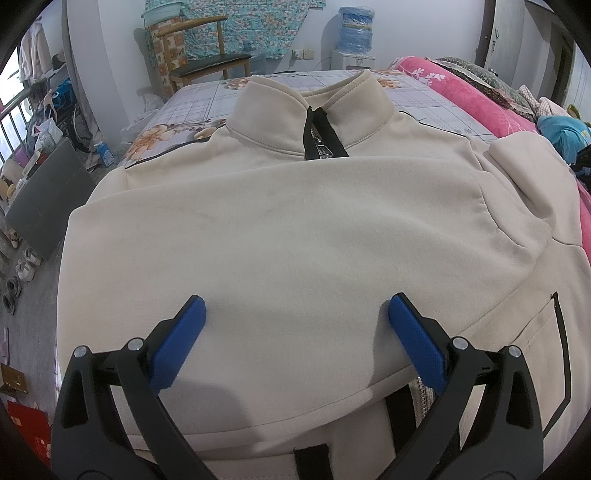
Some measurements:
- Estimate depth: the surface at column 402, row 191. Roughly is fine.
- Approximately 147 mm.
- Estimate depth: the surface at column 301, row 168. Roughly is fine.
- Approximately 157 mm.
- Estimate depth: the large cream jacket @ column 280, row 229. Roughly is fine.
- Approximately 133 mm.
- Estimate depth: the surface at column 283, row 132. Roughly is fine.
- Approximately 185 mm.
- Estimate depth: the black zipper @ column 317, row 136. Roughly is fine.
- Approximately 201 mm.
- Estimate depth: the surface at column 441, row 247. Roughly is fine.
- Approximately 121 mm.
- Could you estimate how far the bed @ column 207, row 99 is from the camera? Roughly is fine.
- Roughly 317 mm.
